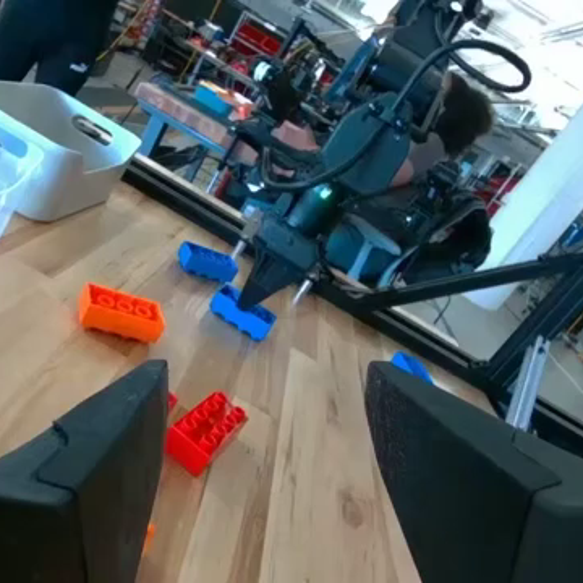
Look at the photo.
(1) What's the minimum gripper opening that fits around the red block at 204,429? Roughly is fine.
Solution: 32 mm
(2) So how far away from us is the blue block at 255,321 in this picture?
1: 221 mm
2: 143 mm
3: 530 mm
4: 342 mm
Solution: 3
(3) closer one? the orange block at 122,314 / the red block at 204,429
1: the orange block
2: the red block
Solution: 2
